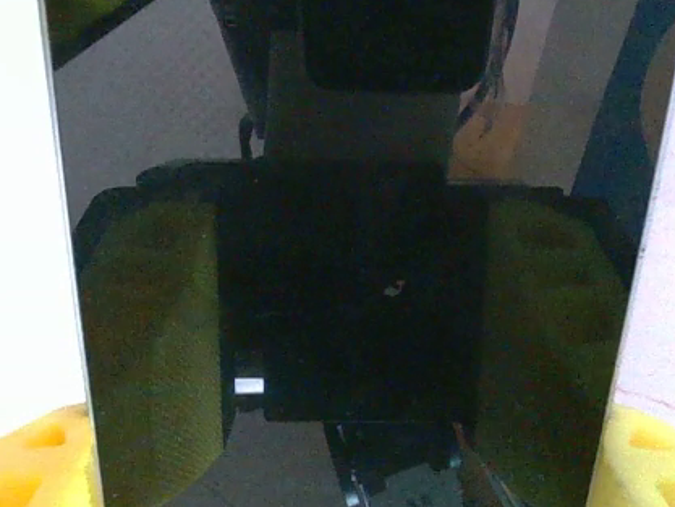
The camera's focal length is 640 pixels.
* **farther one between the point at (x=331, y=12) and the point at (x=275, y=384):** point at (x=275, y=384)
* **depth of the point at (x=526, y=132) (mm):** 69
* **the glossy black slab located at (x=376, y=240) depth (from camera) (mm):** 75
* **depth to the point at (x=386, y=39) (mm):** 65
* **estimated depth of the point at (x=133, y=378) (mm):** 75
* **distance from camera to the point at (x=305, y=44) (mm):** 66
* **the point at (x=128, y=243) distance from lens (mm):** 73
